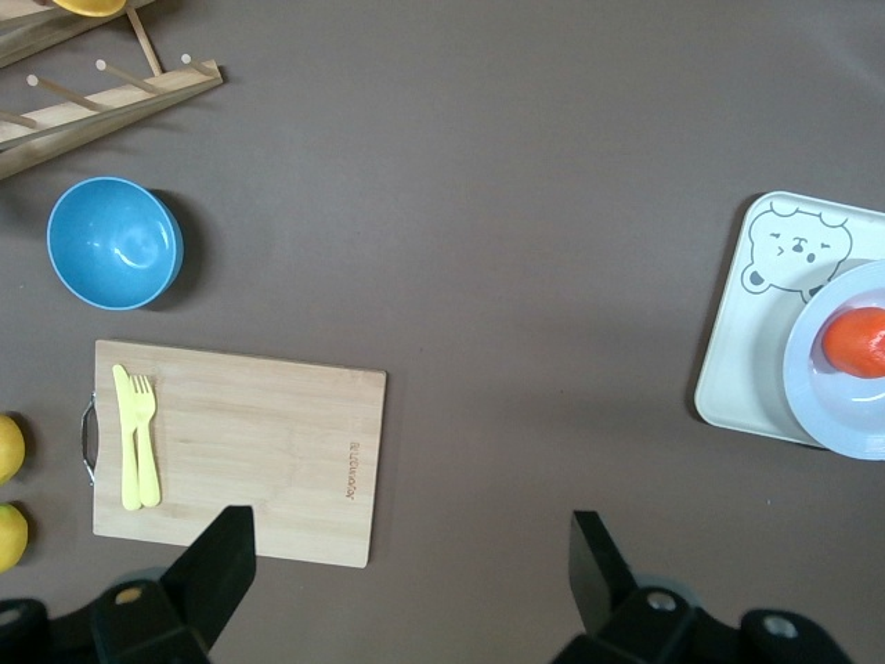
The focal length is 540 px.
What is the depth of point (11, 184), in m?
0.588
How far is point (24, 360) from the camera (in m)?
0.617
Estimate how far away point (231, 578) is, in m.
0.136
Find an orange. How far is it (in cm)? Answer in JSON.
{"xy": [860, 342], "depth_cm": 54.1}
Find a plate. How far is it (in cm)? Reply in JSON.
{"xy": [830, 415], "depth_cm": 60.5}
